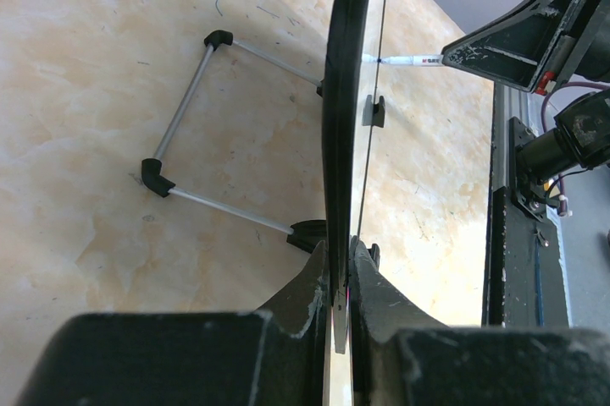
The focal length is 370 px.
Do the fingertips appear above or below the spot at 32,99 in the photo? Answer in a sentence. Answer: The fingertips appear below the spot at 32,99 in the photo.
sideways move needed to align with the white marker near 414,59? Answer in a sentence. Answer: In the left-right direction, the white marker near 414,59 is displaced from the claw by 7.0 cm right.
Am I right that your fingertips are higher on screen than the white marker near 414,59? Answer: No.
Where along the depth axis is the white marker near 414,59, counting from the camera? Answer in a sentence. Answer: Along the camera's viewing axis, the white marker near 414,59 is 34.2 cm out.
